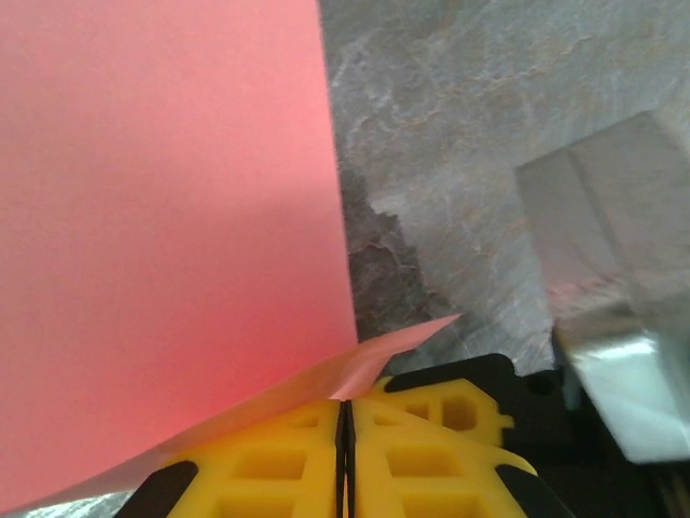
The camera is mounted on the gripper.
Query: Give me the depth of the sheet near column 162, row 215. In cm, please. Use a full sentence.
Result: The image puts the sheet near column 162, row 215 at a depth of 7.5 cm.
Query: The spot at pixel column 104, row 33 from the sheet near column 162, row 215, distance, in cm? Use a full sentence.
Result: Measured in 3D, the distance from the spot at pixel column 104, row 33 to the sheet near column 162, row 215 is 2.9 cm.
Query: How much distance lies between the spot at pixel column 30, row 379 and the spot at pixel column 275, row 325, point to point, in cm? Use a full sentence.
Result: Taking depth into account, the spot at pixel column 30, row 379 and the spot at pixel column 275, row 325 are 4.8 cm apart.
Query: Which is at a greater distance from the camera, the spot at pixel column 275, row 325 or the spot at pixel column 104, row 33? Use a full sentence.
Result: Of the spot at pixel column 275, row 325 and the spot at pixel column 104, row 33, the more distant from the viewpoint is the spot at pixel column 275, row 325.
